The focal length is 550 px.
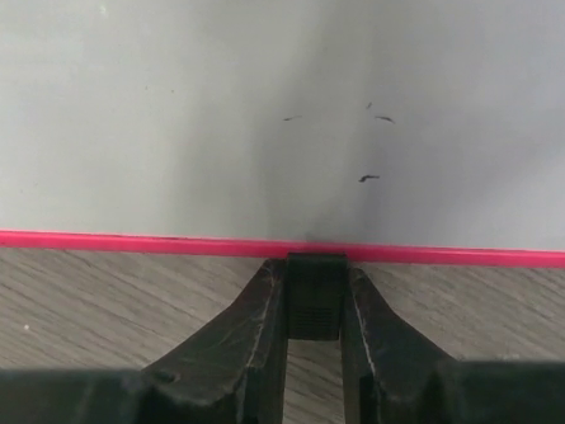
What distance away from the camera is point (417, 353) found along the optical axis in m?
0.087

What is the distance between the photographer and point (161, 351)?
15.9 centimetres

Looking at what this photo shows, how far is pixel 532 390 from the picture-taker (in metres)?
0.034

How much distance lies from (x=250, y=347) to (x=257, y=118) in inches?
1.71

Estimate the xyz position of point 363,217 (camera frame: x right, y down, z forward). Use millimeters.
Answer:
(18, 1, 119)

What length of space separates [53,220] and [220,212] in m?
0.039

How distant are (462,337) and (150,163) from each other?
0.323 ft

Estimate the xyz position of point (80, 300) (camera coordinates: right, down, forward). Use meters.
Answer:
(-0.056, 0.025, 0.159)

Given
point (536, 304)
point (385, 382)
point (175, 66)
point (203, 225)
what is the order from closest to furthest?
1. point (385, 382)
2. point (175, 66)
3. point (203, 225)
4. point (536, 304)

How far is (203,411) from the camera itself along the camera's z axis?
5.9 centimetres

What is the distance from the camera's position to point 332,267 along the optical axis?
12.1cm

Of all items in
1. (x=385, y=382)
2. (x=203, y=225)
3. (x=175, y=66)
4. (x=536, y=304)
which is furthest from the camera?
(x=536, y=304)

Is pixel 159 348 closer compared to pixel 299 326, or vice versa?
pixel 299 326

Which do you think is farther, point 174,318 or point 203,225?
point 174,318

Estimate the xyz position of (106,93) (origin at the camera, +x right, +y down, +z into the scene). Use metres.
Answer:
(-0.034, -0.023, 0.108)

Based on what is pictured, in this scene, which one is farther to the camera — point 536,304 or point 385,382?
point 536,304

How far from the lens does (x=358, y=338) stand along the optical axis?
0.100 metres

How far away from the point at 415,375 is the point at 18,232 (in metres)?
0.100

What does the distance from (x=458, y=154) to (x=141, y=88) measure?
63 mm

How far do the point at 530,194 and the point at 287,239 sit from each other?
2.09 inches

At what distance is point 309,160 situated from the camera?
0.365ft

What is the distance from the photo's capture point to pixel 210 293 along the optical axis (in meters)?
0.156

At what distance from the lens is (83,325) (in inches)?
6.30
